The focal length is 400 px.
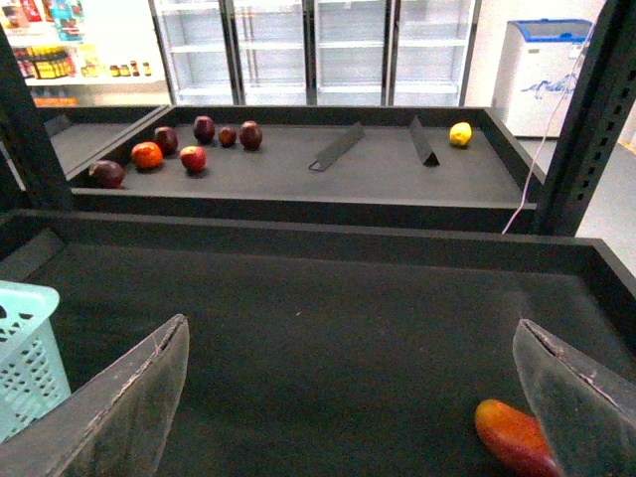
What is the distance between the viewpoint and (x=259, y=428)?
519 millimetres

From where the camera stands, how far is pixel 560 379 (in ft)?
0.270

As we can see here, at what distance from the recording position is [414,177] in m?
1.122

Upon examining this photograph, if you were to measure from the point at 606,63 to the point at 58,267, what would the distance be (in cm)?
107.6

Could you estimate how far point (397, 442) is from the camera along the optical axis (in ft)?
1.631

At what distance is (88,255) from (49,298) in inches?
18.92

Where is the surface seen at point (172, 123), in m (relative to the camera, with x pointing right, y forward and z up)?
(-0.563, 1.523, 0.462)

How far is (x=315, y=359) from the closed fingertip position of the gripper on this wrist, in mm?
537

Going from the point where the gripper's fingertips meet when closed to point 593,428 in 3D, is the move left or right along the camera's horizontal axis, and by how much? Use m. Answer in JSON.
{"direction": "right", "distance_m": 0.044}

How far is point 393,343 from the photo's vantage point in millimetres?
637

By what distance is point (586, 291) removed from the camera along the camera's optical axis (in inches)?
28.69

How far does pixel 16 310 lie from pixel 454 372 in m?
0.570

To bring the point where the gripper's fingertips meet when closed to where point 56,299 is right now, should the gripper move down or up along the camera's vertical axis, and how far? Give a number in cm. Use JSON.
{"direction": "down", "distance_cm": 4.0}

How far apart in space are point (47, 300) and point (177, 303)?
1.004 feet

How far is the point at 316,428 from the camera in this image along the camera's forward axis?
518mm

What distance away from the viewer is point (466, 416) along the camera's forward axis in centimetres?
52.3

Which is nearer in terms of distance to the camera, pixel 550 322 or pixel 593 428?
pixel 593 428

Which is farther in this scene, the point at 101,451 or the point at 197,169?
the point at 197,169

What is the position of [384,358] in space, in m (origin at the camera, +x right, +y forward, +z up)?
(0.102, 0.613, -0.178)

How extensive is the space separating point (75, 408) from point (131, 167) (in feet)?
4.331

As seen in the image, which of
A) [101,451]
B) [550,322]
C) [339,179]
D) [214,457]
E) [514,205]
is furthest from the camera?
[339,179]

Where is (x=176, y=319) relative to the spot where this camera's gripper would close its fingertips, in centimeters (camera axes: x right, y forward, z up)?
(-4.3, -0.1, 0.3)

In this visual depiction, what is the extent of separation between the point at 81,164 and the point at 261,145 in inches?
21.79

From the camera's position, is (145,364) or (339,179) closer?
(145,364)

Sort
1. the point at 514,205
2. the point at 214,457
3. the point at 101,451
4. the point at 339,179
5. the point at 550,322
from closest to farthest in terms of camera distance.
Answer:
the point at 101,451
the point at 214,457
the point at 550,322
the point at 514,205
the point at 339,179

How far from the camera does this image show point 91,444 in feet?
0.205

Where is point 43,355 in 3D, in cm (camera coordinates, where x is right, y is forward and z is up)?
(-31.0, 44.2, -12.7)
